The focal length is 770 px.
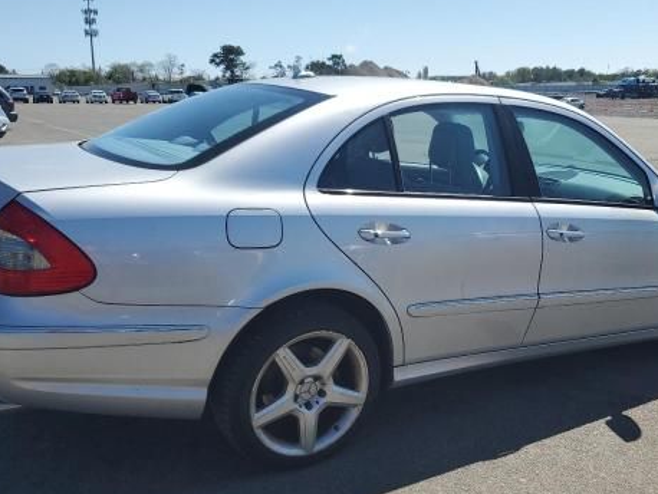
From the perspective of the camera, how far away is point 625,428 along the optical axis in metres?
3.58

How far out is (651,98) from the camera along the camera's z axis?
239ft

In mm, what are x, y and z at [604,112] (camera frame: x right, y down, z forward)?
(17622, -8619, 48487)

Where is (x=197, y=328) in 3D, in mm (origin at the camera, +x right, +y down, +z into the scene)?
(-481, 298, 2842)

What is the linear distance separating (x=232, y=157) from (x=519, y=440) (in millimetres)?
1822

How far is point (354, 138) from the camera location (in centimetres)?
328

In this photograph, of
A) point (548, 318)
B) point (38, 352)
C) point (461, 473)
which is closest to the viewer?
point (38, 352)

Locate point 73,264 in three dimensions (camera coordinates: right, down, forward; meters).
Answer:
(-0.87, 0.06, 2.69)

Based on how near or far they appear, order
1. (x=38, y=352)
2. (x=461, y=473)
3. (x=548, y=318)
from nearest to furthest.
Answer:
(x=38, y=352), (x=461, y=473), (x=548, y=318)

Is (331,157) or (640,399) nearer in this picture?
(331,157)

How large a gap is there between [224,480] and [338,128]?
4.99 feet

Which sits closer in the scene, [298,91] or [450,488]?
[450,488]

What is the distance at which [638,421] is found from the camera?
3.66m

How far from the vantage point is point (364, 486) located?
3.07 meters

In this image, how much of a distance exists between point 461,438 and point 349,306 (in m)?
0.88

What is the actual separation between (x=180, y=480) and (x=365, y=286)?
1084mm

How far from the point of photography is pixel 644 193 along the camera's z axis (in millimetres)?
4115

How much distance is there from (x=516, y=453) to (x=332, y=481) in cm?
86

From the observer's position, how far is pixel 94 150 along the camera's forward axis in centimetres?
367

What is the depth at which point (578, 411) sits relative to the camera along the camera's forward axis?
12.4 feet

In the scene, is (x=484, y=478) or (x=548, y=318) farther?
(x=548, y=318)

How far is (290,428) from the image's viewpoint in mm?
3240

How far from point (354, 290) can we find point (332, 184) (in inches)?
17.6
